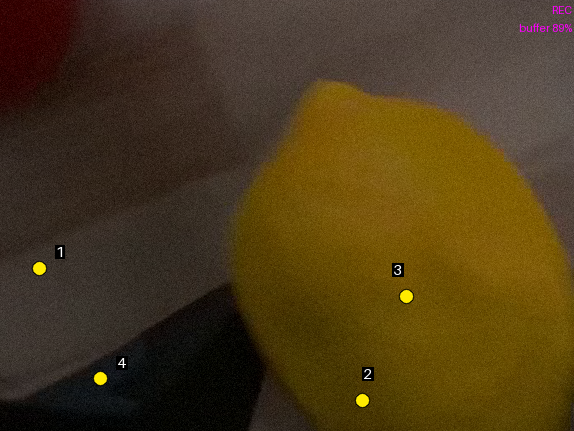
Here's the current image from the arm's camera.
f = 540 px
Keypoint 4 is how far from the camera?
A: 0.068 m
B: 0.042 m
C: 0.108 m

A

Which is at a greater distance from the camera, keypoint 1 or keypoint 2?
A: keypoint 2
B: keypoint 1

B

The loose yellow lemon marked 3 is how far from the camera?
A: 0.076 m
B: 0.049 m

A

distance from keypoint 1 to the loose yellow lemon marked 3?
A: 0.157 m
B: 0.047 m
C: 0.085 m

C

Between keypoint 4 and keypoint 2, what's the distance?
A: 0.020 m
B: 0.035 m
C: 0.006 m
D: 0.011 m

B

